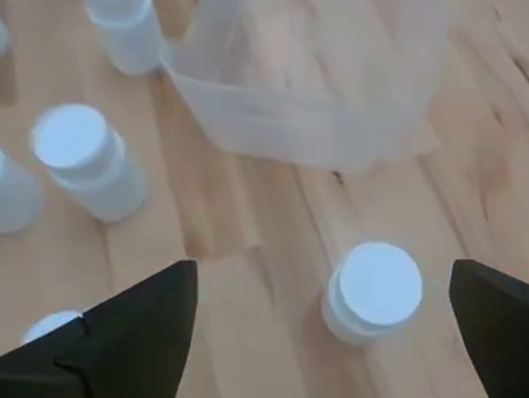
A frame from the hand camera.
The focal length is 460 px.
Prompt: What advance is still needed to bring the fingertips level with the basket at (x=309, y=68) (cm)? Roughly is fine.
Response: Moving straight along its axis, the tool tip reaches the level of the basket at (x=309, y=68) after 24 cm.

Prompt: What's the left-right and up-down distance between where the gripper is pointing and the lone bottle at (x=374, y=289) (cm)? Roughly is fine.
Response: The alignment correction needed for the lone bottle at (x=374, y=289) in the tool frame is 3 cm right and 5 cm down.

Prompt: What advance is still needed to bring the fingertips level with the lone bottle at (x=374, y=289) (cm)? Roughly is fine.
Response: Only counting the approach direction, the lone bottle at (x=374, y=289) is forward of the fingertip plane by 7 cm.

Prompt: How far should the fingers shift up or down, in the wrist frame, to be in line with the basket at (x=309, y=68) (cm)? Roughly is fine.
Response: In the end effector frame, the vertical misalignment between the approach axis and the basket at (x=309, y=68) is 3 cm up.

